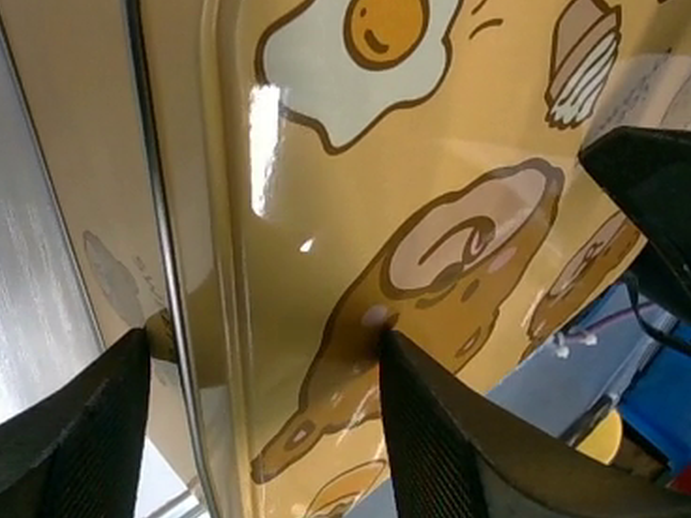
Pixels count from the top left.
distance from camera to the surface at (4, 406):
0.17 m.
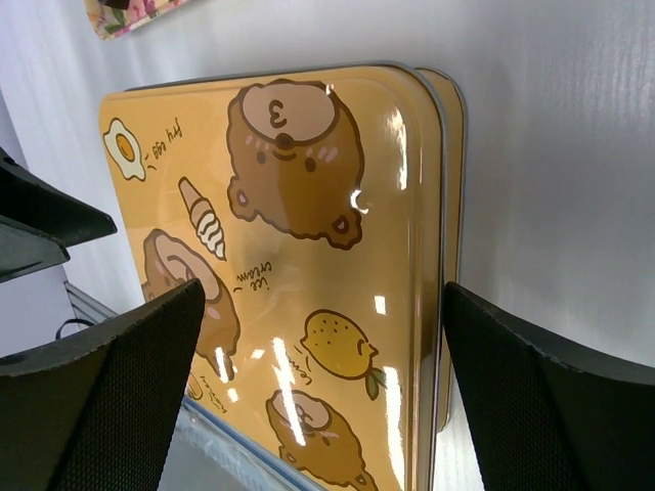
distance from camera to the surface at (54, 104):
0.44 m.
